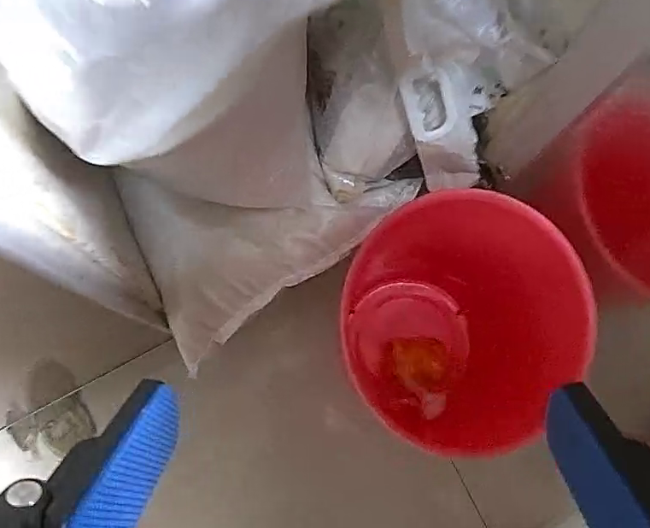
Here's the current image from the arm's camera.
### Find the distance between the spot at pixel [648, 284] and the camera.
35.3 centimeters

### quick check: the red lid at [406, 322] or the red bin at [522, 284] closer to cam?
the red bin

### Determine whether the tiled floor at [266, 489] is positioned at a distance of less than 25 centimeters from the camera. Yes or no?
no

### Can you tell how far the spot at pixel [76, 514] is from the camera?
6.9 centimeters

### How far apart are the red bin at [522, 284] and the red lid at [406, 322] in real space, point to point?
14.4 centimeters

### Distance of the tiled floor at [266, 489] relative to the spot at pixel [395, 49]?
49.7 centimeters

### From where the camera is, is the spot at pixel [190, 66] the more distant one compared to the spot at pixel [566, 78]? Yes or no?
no

